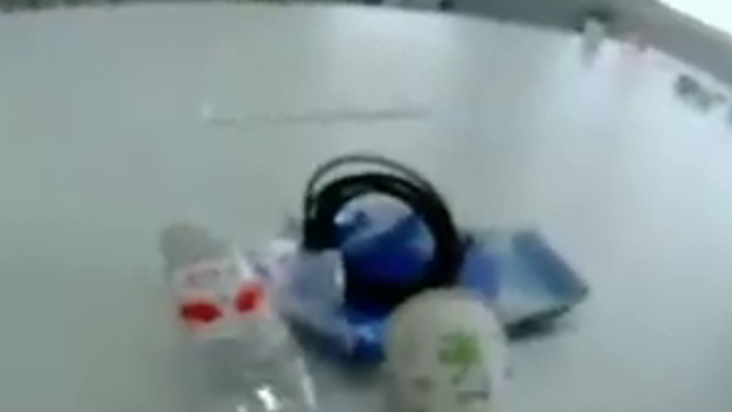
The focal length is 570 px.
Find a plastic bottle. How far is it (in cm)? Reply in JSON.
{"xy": [240, 364], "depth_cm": 26.8}
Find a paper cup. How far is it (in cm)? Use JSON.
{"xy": [450, 381], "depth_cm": 26.4}
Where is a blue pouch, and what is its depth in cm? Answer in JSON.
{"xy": [518, 281], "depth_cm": 42.1}
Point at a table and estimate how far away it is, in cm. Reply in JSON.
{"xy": [47, 141], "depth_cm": 51.4}
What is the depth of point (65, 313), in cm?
33.2
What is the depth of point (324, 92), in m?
0.718
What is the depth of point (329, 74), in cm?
79.5
